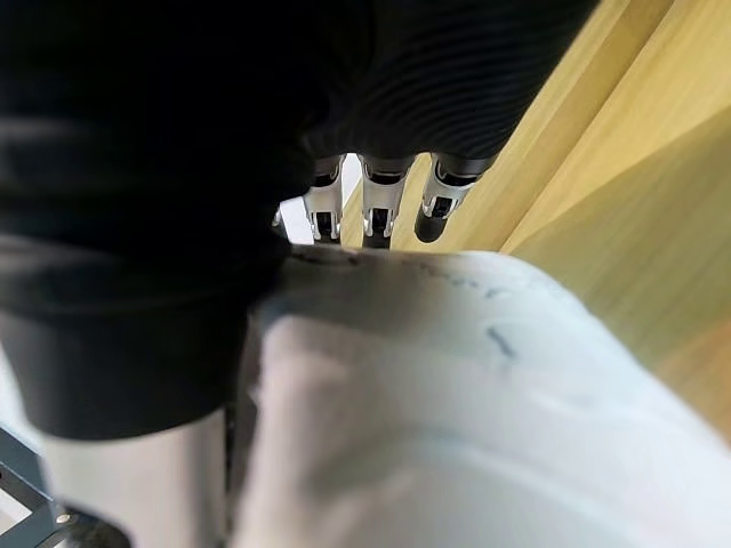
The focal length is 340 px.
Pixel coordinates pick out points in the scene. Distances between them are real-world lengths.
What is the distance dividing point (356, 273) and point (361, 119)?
31 mm

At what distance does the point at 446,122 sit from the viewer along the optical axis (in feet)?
0.229

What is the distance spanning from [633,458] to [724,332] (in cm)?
5.3

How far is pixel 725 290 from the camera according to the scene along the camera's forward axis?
12.1 cm

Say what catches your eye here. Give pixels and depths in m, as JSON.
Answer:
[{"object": "grey slipper", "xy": [457, 378], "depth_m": 0.067}]

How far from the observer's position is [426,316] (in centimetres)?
7.2

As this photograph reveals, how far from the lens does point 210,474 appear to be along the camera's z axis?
5.6 cm

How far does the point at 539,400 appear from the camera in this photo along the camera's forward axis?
0.069 metres

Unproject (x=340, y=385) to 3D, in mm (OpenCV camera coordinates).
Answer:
(-3, 17, 59)

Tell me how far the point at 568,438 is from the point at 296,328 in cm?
5.5

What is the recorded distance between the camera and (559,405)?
0.069 m

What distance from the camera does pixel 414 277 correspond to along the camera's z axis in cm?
7.9

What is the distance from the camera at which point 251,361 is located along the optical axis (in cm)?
6.0

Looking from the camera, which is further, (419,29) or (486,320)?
(486,320)

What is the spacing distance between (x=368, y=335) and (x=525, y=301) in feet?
0.136

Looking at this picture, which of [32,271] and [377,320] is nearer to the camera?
[32,271]

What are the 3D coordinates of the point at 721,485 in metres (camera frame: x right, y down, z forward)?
(0.068, 0.037, 0.062)

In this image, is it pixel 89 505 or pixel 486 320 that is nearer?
pixel 89 505
